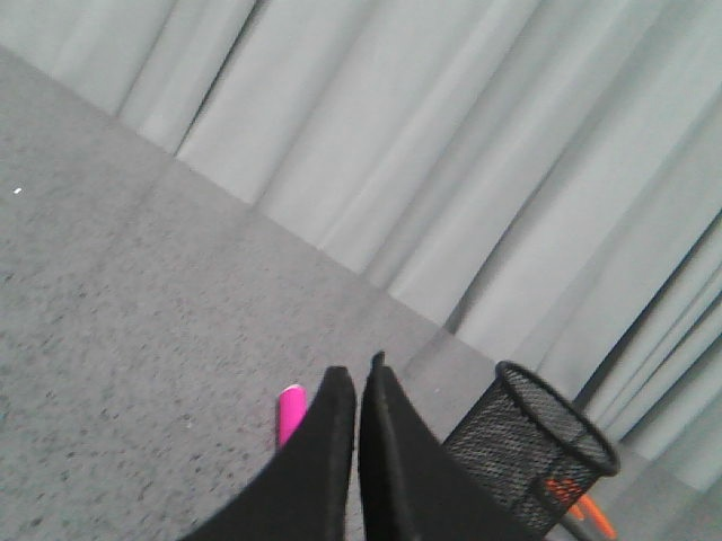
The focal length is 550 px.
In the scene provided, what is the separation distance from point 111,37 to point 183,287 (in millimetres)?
340

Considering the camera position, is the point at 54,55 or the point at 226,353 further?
the point at 54,55

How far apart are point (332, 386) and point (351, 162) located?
59.0 centimetres

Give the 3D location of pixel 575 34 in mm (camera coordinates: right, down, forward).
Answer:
(244, -243, 639)

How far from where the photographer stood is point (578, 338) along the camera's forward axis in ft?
2.62

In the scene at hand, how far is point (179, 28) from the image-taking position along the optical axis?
59.6cm

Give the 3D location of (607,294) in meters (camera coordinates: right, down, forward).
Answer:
(0.342, 0.065, 0.780)

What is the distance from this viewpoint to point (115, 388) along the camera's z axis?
10.62 inches

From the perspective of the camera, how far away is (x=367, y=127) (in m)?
0.67

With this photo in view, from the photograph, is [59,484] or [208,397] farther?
[208,397]

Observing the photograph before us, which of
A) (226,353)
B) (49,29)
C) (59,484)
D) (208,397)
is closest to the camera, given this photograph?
(59,484)

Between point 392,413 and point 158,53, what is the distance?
606mm

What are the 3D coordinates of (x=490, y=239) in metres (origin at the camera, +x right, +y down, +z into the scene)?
(0.165, -0.011, 0.713)

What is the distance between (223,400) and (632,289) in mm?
648

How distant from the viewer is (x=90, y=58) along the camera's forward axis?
58.9 cm

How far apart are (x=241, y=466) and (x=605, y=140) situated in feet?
1.95

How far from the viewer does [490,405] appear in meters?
0.33

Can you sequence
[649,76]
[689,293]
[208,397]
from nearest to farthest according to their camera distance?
[208,397] < [649,76] < [689,293]

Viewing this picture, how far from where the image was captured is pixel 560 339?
0.80 meters

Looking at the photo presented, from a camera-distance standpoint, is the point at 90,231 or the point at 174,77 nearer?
the point at 90,231

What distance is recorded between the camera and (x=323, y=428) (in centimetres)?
8.5

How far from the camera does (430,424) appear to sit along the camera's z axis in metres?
0.46

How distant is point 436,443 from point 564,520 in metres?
0.44
